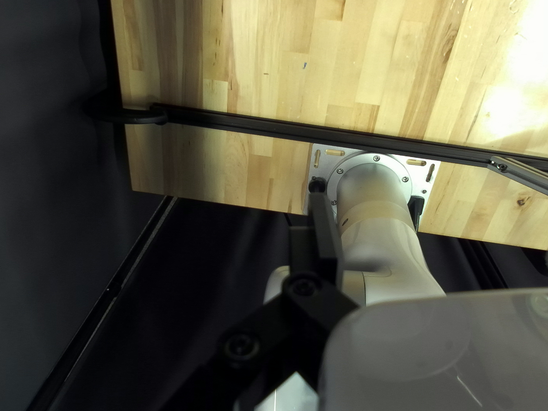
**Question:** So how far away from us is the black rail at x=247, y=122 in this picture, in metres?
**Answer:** 0.581 m

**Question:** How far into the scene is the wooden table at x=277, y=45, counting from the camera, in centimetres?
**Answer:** 52.9 cm

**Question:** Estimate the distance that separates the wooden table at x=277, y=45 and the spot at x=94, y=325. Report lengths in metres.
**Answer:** 0.560 m

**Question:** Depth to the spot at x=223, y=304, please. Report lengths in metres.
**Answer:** 0.801 m

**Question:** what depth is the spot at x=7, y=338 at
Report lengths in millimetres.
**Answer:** 533 mm

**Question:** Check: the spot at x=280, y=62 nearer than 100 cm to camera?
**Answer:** Yes

